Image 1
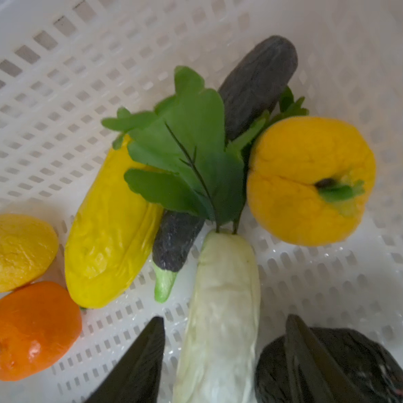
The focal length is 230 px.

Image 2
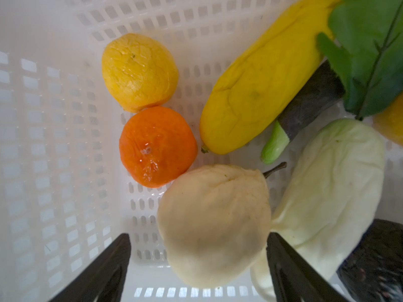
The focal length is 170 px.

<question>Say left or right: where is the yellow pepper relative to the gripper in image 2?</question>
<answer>right</answer>
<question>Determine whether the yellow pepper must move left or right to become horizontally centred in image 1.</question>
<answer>right</answer>
